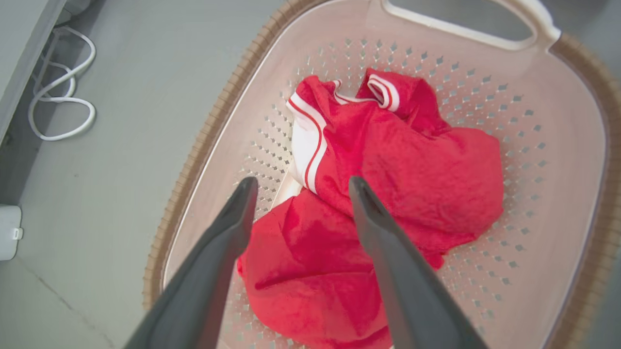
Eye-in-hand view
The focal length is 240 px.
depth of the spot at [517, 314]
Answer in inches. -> I'd say 5.1in.
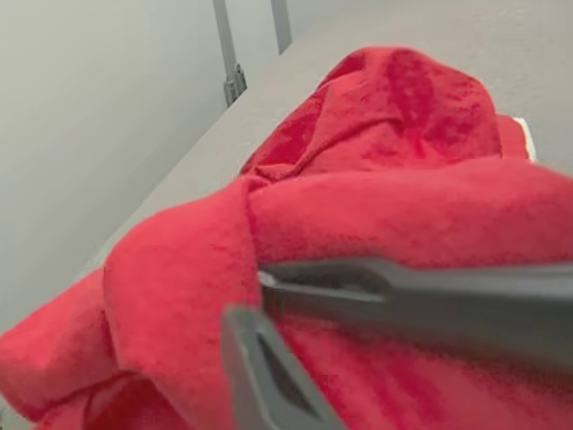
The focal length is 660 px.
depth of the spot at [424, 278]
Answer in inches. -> I'd say 5.7in.
